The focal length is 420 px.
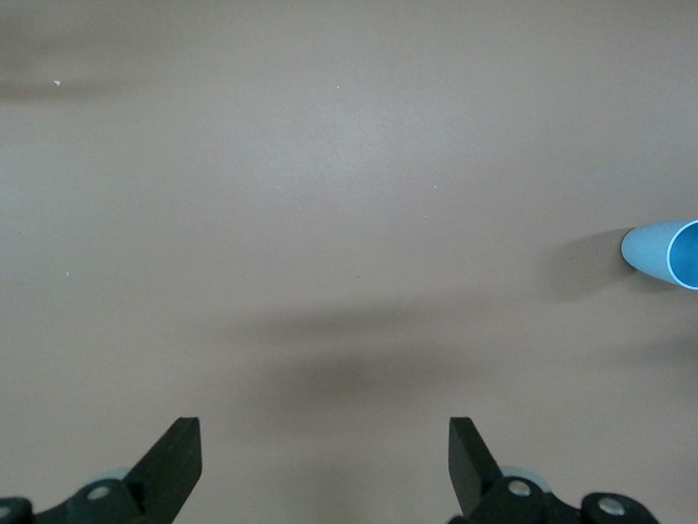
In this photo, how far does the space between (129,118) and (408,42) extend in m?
0.373

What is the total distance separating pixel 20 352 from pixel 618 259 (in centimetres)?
84.2

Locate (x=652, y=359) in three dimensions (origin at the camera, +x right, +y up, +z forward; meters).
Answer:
(0.420, -0.130, 0.585)

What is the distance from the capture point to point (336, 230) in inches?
22.22

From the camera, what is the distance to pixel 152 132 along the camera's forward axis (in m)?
0.549

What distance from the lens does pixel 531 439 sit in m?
0.603

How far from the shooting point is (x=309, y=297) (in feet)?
1.896

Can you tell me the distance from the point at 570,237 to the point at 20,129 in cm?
74.2

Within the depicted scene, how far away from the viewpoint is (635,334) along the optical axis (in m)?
0.580

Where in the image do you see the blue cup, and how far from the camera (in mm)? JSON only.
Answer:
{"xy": [665, 253], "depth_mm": 468}

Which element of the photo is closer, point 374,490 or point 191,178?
point 191,178

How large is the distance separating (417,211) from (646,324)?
0.356 metres

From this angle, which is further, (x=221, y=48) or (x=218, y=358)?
(x=218, y=358)

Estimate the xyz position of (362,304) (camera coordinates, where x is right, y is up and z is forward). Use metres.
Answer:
(0.014, -0.051, 0.578)

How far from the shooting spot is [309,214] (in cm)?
56.2

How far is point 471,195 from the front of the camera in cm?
55.6

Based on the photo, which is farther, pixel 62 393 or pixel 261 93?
pixel 62 393

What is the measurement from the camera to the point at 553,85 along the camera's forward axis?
1.756 feet
